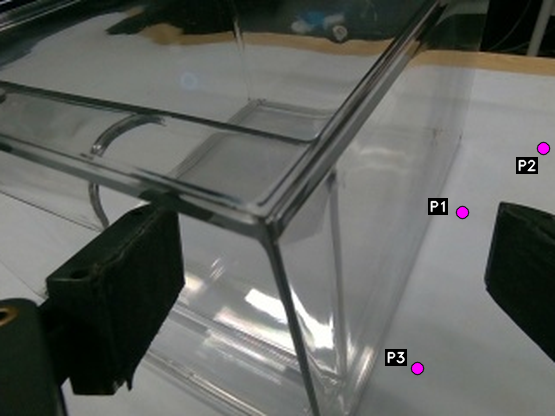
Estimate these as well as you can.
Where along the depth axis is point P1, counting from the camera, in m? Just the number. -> 0.182
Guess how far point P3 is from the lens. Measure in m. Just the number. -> 0.134
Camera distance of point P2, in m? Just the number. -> 0.207
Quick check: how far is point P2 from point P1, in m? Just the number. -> 0.076
